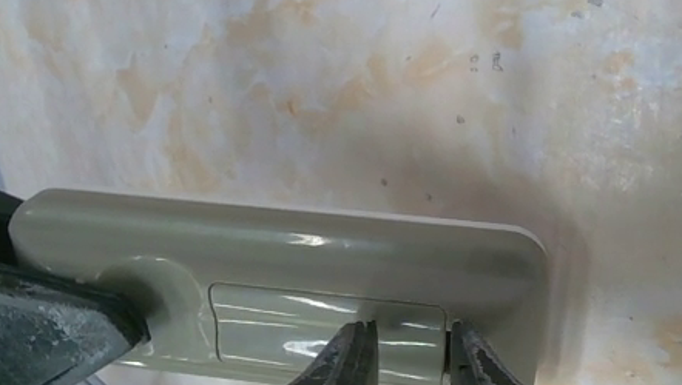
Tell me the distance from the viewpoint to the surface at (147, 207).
Somewhere near 16.3 centimeters.
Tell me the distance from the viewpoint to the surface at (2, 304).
Somewhere near 16.4 centimeters.
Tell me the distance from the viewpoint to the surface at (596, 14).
Somewhere near 13.0 centimeters.
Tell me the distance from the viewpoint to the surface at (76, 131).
Somewhere near 40.6 centimeters.
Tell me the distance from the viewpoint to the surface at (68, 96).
Somewhere near 40.0 centimeters.
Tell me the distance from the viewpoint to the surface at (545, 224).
Somewhere near 15.3 centimeters.
